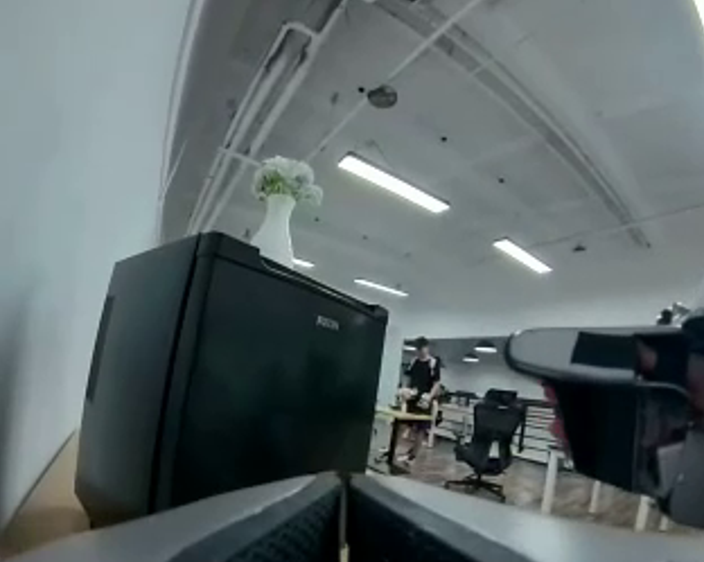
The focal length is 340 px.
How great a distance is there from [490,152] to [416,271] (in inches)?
104.13

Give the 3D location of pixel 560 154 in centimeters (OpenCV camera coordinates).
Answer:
(212.3, -131.5, 310.6)

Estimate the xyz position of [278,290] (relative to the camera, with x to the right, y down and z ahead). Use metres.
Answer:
(-0.097, 0.011, 0.446)

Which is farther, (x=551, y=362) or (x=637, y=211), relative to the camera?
(x=637, y=211)

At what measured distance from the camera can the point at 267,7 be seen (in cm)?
223.6

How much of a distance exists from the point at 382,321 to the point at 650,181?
14.445 ft

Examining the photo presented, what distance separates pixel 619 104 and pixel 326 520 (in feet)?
12.148

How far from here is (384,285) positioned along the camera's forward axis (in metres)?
5.862

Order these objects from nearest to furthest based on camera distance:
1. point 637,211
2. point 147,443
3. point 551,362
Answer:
point 551,362 < point 147,443 < point 637,211

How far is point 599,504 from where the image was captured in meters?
2.816

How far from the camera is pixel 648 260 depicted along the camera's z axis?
452.4 cm

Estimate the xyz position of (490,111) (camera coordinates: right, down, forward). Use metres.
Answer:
(1.342, -1.656, 3.037)

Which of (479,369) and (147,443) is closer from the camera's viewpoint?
(147,443)

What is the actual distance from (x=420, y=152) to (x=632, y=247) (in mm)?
3908

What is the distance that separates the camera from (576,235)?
4.778 metres

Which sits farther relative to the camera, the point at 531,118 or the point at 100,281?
the point at 531,118

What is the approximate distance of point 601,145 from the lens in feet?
9.605

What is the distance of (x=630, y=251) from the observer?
4714mm

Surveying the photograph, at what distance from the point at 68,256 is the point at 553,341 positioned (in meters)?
0.875

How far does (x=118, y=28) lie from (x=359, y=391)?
2.659 ft

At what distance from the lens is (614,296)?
15.451ft

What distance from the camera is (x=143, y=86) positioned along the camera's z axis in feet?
2.741

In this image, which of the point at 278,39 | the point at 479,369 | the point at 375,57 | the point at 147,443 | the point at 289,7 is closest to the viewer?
the point at 147,443
